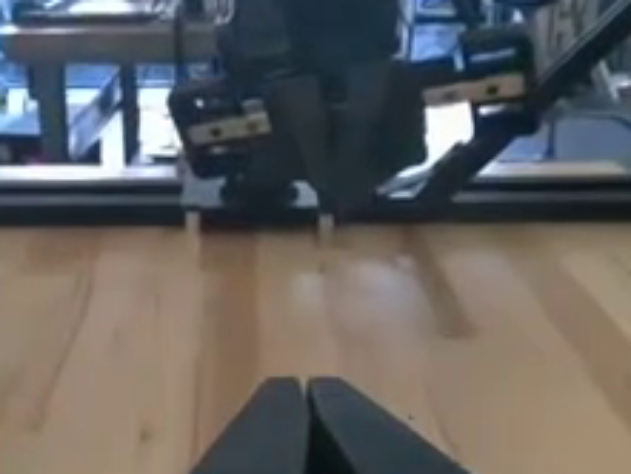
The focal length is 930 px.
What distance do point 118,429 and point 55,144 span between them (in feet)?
5.681

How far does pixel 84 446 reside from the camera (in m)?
0.444

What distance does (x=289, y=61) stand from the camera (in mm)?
488

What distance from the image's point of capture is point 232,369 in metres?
0.523

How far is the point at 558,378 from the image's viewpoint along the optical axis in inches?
20.66

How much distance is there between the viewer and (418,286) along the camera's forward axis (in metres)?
0.648

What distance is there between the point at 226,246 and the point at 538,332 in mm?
251

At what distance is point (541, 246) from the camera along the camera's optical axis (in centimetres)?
73.1

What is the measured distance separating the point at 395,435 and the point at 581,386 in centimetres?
45.6

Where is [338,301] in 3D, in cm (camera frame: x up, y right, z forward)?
(-4.3, 1.4, 62.2)

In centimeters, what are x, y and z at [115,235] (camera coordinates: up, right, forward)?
(0.1, -16.2, 73.4)

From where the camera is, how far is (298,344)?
0.558m

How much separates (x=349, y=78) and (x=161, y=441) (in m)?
0.201

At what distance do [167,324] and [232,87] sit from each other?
173mm

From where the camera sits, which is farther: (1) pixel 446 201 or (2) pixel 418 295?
(1) pixel 446 201

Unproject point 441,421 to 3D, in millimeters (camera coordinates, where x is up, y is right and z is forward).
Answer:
(-94, 63, 477)

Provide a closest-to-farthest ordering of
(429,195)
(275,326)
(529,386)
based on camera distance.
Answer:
1. (529,386)
2. (275,326)
3. (429,195)

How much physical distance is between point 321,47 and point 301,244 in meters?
0.278

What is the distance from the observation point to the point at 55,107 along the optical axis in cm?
205.3

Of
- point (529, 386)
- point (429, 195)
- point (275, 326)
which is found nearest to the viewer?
point (529, 386)

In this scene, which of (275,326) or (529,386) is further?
(275,326)

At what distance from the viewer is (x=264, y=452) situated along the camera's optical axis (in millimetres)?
82
